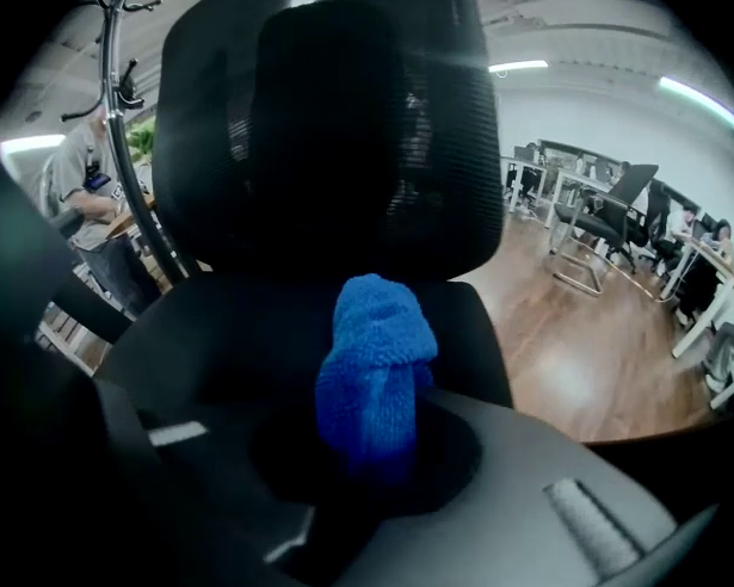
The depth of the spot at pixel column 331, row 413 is 0.07m.
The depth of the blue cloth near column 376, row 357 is 0.07m.
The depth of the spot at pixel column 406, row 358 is 0.07m.
